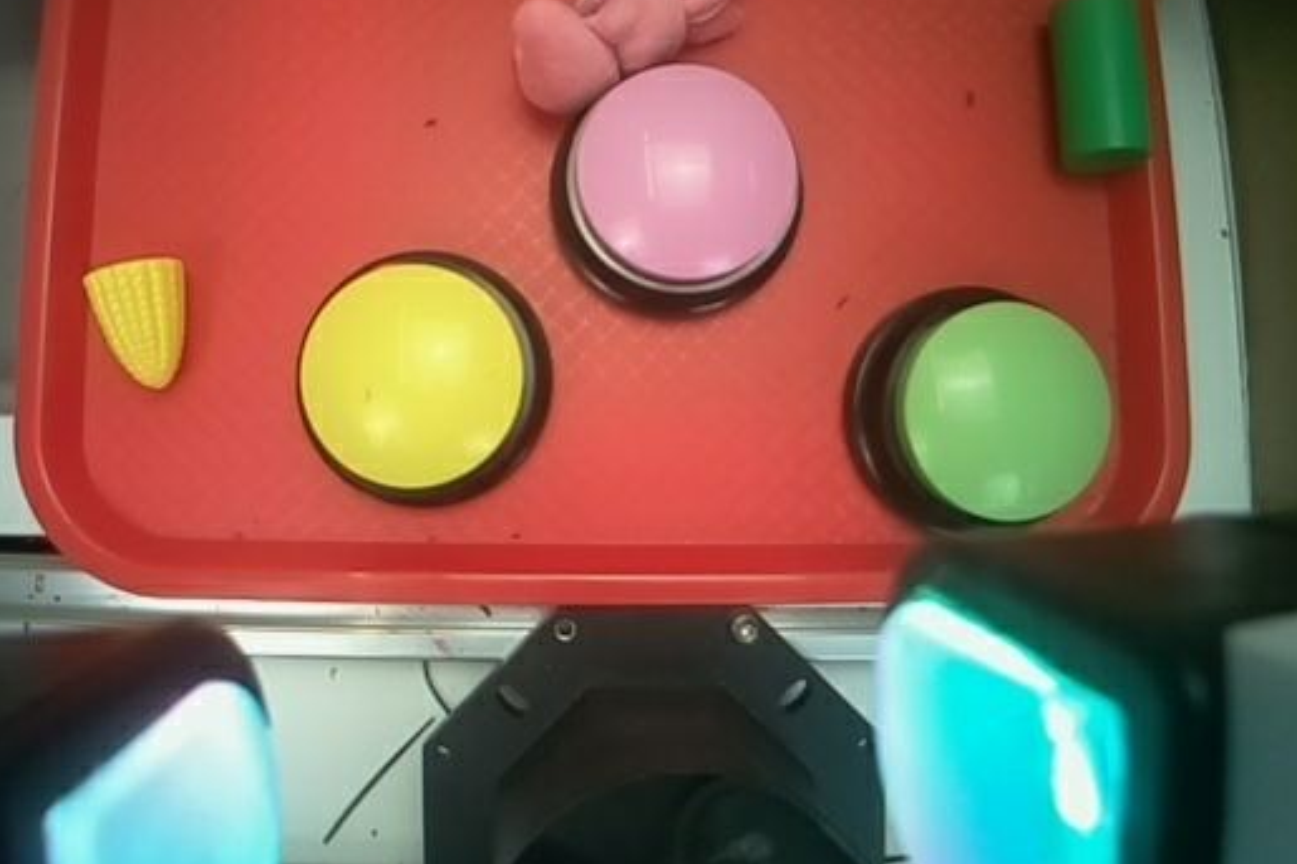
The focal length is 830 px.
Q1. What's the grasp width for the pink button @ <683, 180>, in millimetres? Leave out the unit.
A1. 73

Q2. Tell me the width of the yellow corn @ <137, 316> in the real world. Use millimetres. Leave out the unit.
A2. 28

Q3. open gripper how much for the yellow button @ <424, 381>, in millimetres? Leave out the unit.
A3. 69

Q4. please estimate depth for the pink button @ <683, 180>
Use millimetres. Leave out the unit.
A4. 260

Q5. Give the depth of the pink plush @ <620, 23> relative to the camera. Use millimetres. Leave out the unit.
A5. 260

